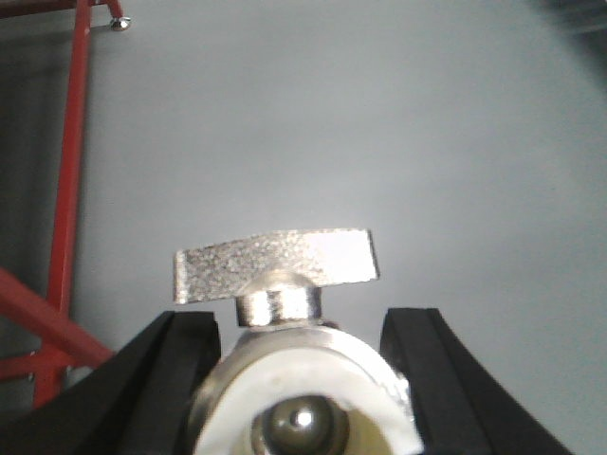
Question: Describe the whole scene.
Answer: A silver metal fitting with a flat, wide handle on a short stem is in the foreground, with dark gripper fingers on either side of it. Behind it is a plain grey surface, and red metal bars run along the left side.

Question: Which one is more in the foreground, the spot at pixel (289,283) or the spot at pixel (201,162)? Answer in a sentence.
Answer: Comparing the spot at pixel (289,283) with the spot at pixel (201,162), the nearer to the camera is the spot at pixel (289,283).

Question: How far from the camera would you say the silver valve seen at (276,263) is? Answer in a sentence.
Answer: The camera is separated from the silver valve seen at (276,263) by 0.14 meters.

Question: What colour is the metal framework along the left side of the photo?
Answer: Red

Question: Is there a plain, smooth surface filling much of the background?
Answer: Yes, a plain, smooth grey surface fills much of the background.

